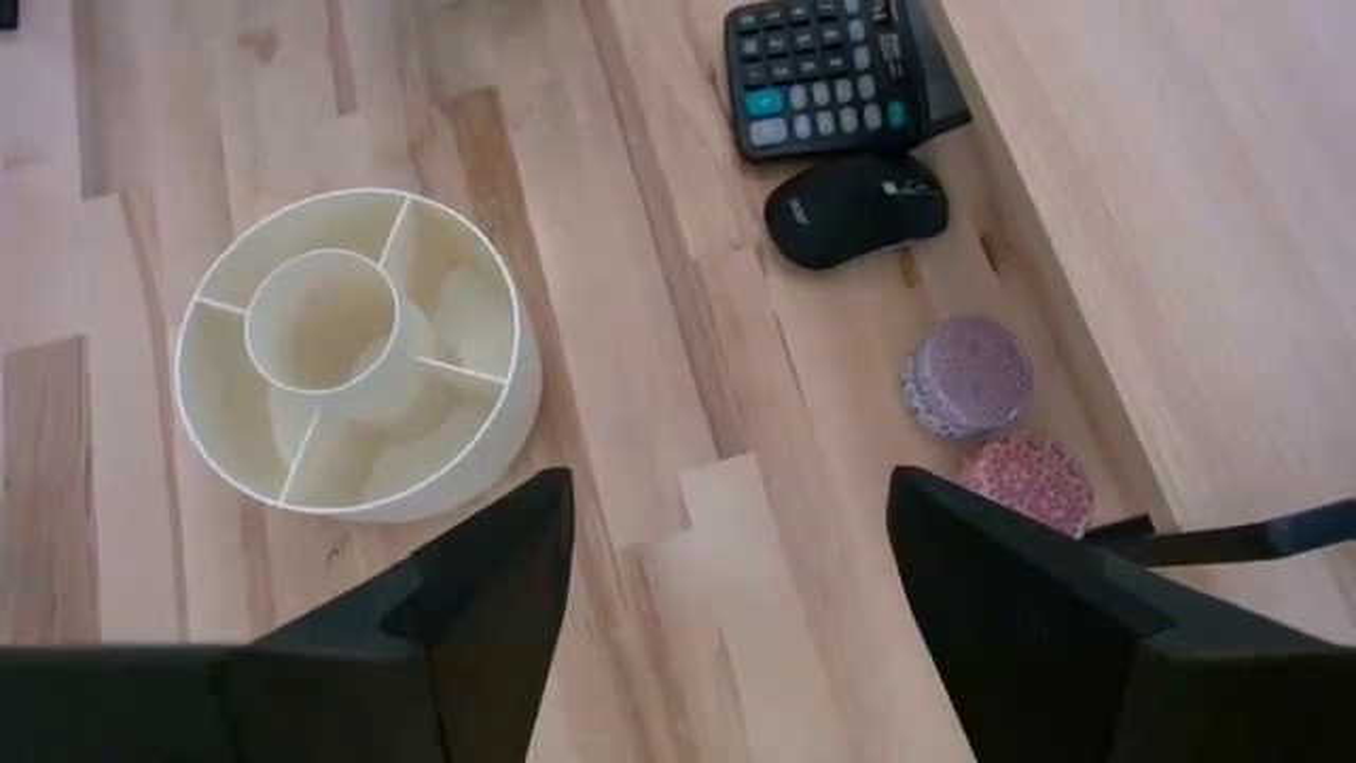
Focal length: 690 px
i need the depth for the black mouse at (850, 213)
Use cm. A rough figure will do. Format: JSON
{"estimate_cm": 40}
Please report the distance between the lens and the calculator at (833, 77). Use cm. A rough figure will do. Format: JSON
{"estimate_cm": 43}
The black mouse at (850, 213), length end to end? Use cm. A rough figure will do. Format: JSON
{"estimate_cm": 11}
